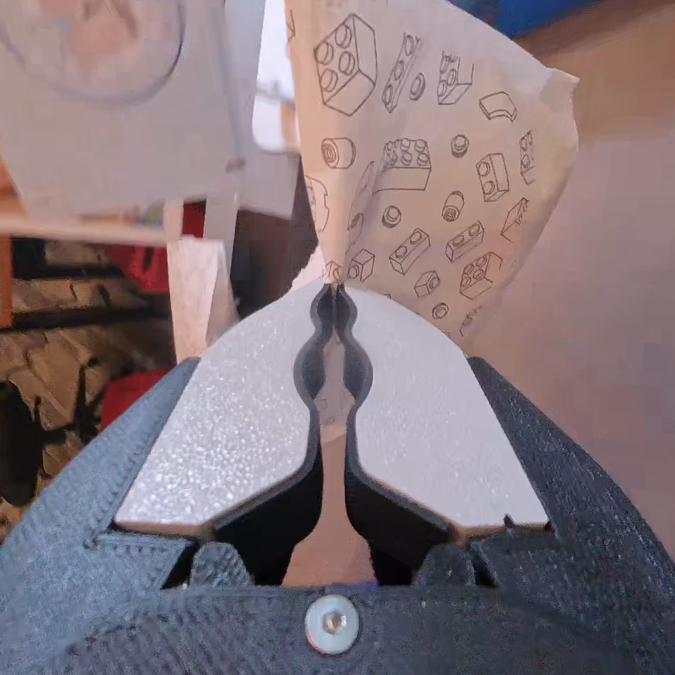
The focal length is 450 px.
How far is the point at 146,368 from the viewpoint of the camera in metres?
2.27

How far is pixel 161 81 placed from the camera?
0.23 metres

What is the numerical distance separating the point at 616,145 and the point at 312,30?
0.25 metres

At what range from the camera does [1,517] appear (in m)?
3.58

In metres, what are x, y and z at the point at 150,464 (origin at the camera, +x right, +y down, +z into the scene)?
(-0.030, 0.020, 0.073)

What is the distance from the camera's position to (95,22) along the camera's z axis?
0.21 m

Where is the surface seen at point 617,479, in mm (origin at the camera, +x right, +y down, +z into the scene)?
(178, 89, 292)

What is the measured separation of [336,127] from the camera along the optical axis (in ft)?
0.35

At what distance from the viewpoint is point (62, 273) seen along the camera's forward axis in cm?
172.9

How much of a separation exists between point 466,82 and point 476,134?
0.02m

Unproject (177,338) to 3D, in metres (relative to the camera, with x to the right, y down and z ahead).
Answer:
(-0.203, -0.002, 0.565)

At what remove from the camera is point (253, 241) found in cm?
49.3

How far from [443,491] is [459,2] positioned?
0.29 m

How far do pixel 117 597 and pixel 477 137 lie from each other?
0.14 metres

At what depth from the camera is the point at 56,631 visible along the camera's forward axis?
54 millimetres

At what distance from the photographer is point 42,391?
3355 mm
